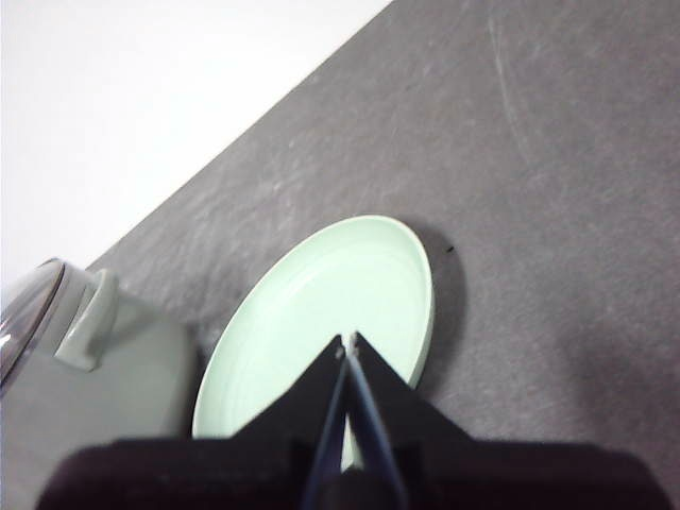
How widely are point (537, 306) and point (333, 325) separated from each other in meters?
0.14

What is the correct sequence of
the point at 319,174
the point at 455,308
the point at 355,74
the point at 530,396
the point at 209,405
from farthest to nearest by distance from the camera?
1. the point at 355,74
2. the point at 319,174
3. the point at 209,405
4. the point at 455,308
5. the point at 530,396

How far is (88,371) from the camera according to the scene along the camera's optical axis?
12.22 inches

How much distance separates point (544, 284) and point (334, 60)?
57.0 centimetres

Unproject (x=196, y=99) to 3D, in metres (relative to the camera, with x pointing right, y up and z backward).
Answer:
(-0.247, 0.250, -0.778)

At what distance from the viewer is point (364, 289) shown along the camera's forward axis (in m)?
0.33

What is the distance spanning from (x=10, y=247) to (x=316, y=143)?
0.78 m

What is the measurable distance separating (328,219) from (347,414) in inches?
12.76

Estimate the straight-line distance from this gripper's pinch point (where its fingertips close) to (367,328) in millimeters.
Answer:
173

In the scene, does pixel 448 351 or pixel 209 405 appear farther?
pixel 209 405

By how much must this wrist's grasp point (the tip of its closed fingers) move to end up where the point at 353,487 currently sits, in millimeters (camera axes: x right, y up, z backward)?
(1, -6, 68)

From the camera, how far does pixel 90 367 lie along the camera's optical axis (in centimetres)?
31.1

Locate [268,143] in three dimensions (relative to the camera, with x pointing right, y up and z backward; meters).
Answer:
(-0.114, 0.156, -0.682)

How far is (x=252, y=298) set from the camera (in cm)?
38.6

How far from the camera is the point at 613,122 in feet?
0.89

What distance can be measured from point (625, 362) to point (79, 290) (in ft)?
1.11

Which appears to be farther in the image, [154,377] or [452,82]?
[452,82]

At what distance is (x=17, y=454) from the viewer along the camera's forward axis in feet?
0.90

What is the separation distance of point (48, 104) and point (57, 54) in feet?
0.30

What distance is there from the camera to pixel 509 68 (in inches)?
14.80

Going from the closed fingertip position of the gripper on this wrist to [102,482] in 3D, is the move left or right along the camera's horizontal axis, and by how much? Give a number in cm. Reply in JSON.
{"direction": "left", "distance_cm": 2.6}

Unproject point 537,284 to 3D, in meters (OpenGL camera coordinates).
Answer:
(0.096, -0.016, -0.244)

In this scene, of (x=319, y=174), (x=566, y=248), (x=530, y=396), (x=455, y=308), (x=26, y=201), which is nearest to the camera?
(x=530, y=396)

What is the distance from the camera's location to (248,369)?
14.26 inches

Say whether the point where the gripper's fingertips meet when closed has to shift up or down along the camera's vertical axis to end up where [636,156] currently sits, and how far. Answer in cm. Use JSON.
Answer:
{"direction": "up", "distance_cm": 7.6}

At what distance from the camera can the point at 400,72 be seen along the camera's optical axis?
1.696ft

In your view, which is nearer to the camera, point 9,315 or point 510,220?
point 510,220
